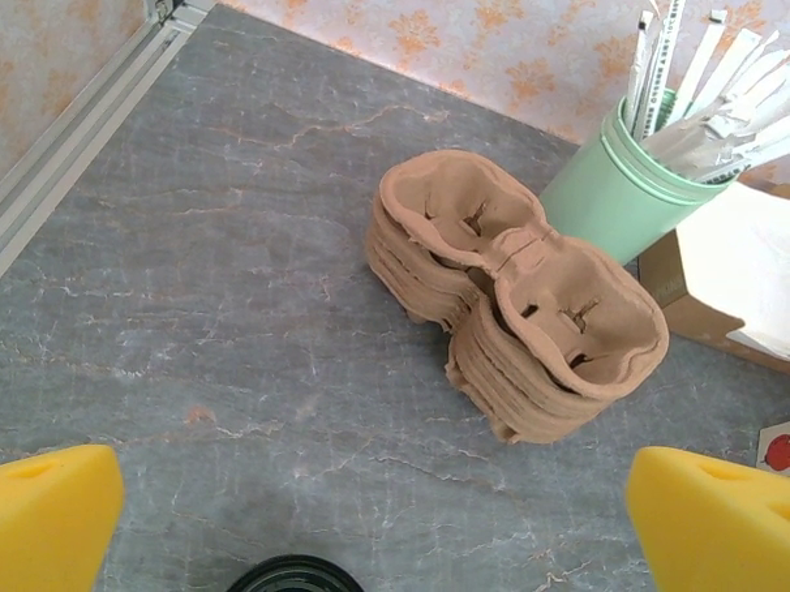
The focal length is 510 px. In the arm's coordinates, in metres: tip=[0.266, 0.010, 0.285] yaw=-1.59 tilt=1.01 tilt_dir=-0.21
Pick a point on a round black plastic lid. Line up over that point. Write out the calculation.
Round black plastic lid: at (287, 573)
Spot straight below the gripper: (255, 548)
Offset right in the image: about 0.013 m
Offset up in the image: about -0.014 m
Image right, in the arm's axes = (cos(yaw), sin(yaw)) = (cos(-1.59), sin(-1.59)) = (-0.019, -1.000)
Image up, in the arm's axes = (-sin(yaw), cos(yaw)) = (1.000, -0.019)
Move = offset right * image right + offset up * image up = 0.013 * (-0.019, -1.000) + (-0.014) * (1.000, -0.019) = (-0.014, -0.013) m
Goal = tip + move = (0.266, 0.010) + (-0.014, -0.013) = (0.252, -0.003) m
Length of the move = sqrt((-0.014)^2 + (-0.013)^2) = 0.019 m
Already lined up (within 0.02 m)? 0.019 < 0.02, so yes
